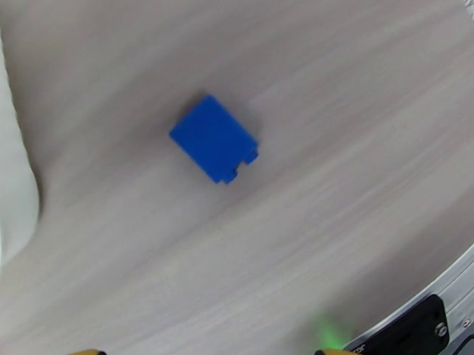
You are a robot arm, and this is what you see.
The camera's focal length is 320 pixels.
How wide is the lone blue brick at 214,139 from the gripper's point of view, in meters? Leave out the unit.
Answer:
0.040
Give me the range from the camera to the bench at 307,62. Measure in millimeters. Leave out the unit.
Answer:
161
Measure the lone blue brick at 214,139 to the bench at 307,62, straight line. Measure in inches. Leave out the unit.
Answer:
2.9
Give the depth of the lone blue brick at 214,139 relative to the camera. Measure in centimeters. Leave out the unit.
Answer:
16.0
